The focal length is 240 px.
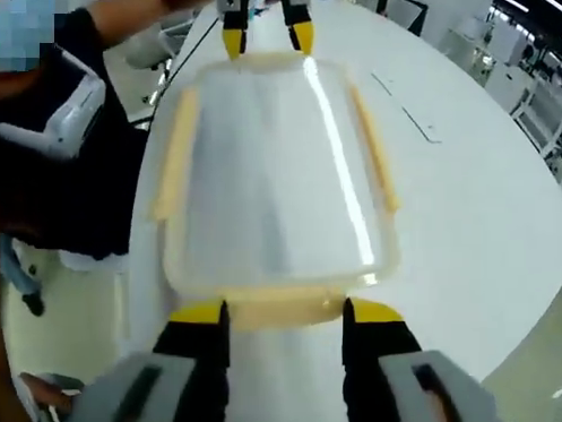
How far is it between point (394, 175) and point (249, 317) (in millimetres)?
342

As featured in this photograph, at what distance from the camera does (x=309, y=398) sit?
207mm

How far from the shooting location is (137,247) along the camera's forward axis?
29.8cm

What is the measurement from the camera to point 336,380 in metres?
0.217

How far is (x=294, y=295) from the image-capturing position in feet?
0.395

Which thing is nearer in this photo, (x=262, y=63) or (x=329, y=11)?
(x=262, y=63)

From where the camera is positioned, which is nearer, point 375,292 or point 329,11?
point 375,292

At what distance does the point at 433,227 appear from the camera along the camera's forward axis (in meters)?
0.316

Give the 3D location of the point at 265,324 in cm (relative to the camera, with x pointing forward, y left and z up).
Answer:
(12.1, 0.9, -6.2)

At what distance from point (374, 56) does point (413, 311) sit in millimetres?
775

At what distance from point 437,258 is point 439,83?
64.3cm

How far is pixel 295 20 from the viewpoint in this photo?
18.1 cm

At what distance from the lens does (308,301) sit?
0.120 meters

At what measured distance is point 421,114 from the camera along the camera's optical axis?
1.529 feet

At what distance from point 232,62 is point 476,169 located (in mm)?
515

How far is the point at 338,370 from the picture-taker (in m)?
0.224

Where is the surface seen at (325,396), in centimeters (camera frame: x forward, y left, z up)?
(20.8, -4.9, -21.3)

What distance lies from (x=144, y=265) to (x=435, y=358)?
333mm

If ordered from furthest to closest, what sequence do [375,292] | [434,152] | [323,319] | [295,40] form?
[434,152], [375,292], [295,40], [323,319]

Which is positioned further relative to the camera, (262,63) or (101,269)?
(101,269)

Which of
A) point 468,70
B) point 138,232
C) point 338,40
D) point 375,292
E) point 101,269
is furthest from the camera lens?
point 468,70

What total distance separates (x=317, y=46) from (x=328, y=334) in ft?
2.613

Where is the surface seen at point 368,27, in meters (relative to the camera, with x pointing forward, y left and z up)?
(0.855, -0.430, 0.894)
